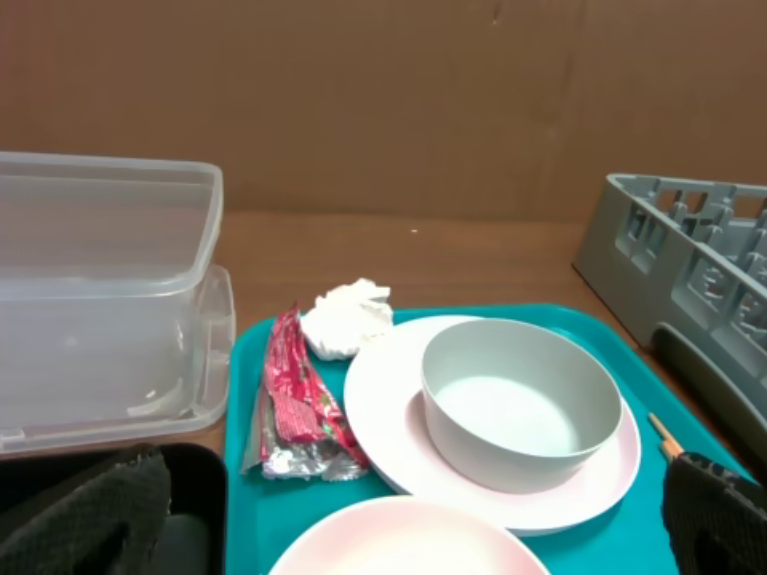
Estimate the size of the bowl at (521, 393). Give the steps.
Actual size ≈ 11.4 cm
Edge pixels: (425, 406), (620, 406)
Size in the image = 620 - 425 = 195 px
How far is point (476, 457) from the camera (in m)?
0.274
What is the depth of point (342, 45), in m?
0.523
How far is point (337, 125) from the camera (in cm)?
56.4
